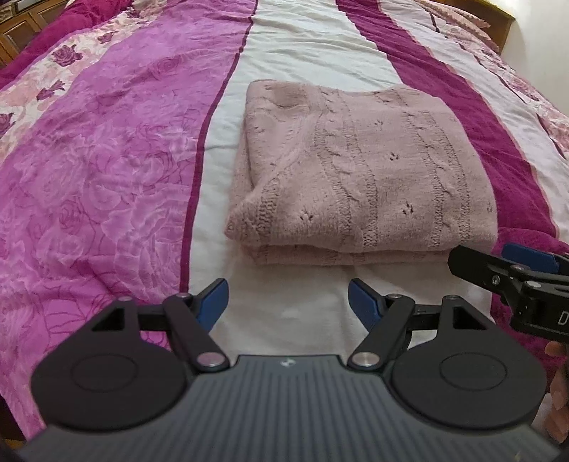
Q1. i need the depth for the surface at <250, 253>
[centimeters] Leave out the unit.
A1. 17.9

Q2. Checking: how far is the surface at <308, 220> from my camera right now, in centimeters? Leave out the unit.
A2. 15.7

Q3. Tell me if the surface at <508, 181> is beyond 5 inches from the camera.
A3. Yes.

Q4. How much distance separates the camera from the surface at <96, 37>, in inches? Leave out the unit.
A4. 23.5

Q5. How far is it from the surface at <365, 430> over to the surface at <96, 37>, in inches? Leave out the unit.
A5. 45.3

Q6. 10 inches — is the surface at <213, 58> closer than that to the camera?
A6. No.

